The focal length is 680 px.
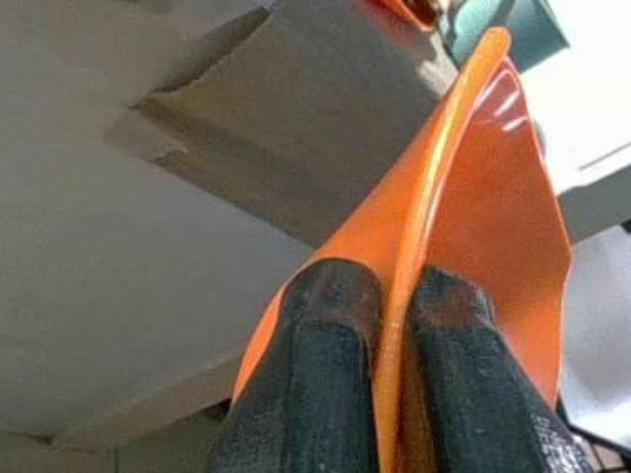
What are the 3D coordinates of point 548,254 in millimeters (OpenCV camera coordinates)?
(63, 5, 182)

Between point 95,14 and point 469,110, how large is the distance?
0.34m

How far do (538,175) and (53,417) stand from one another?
3.267 ft

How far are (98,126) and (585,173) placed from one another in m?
0.42

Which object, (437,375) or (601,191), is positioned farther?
(601,191)

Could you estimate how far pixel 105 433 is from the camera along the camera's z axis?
39.60 inches

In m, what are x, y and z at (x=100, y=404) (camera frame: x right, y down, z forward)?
(-0.312, 0.244, 0.976)

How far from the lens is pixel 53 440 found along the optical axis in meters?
1.02

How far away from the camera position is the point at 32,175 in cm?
50.7

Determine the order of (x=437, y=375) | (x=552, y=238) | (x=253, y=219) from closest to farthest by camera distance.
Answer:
(x=437, y=375), (x=552, y=238), (x=253, y=219)

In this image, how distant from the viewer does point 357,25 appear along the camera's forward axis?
1.338 ft

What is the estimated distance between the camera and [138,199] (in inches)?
21.60

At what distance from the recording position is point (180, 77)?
438mm

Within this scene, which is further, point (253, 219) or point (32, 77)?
point (253, 219)

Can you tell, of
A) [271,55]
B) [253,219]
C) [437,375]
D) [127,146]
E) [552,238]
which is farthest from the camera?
[253,219]

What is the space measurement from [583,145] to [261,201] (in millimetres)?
305

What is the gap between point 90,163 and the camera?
1.647 feet

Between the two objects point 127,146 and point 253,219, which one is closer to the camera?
point 127,146

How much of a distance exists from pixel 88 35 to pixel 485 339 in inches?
15.03

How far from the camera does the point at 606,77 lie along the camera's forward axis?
0.63 meters

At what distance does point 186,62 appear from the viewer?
427 mm

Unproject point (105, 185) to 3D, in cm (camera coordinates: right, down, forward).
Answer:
(-16.4, -4.0, 52.6)

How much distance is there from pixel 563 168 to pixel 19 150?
46.2cm
